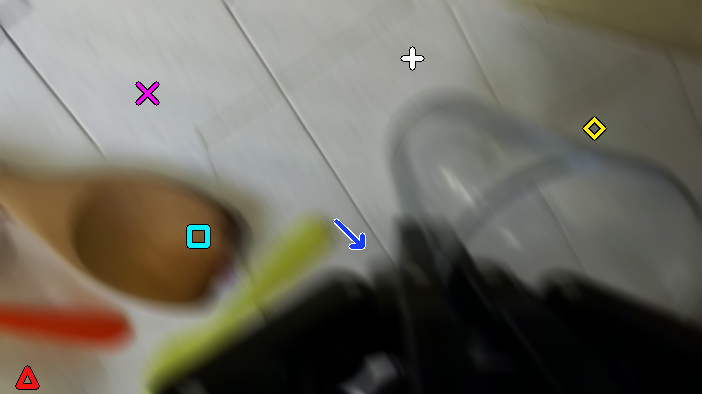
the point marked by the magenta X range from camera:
27.1 cm
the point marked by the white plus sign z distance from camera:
28.6 cm
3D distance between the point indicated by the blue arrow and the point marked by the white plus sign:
12.1 cm
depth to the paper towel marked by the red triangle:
27.2 cm
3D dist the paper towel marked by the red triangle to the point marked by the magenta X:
18.1 cm
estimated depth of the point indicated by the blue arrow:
31.2 cm
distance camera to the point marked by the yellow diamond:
31.3 cm
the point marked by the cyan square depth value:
27.6 cm
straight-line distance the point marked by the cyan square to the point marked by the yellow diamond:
25.7 cm
